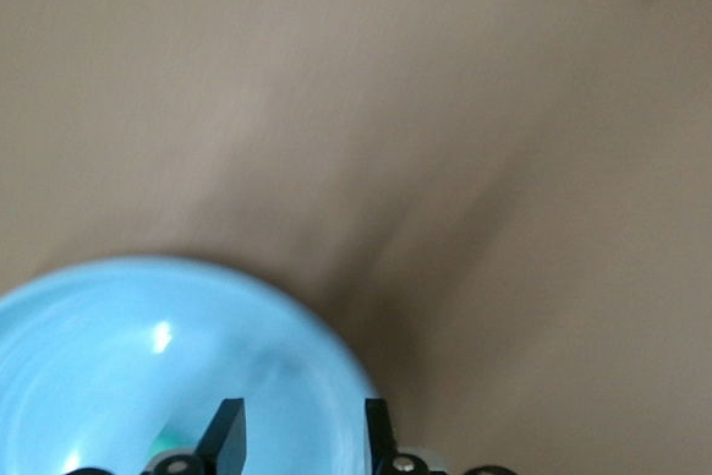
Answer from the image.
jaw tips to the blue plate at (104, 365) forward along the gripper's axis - 3.9 centimetres
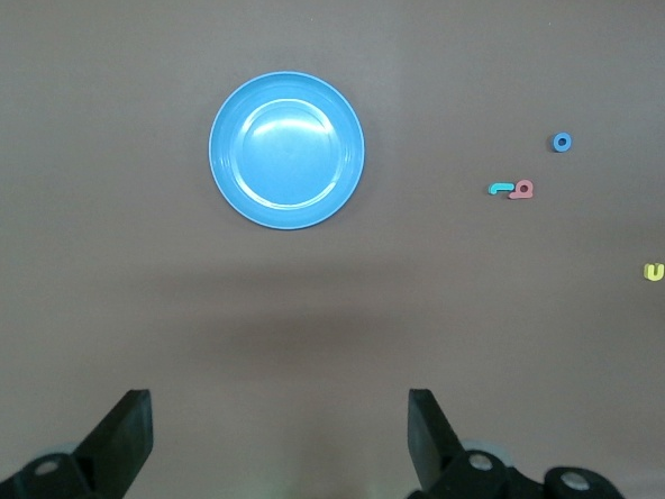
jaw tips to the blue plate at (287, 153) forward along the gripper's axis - 42.1 centimetres
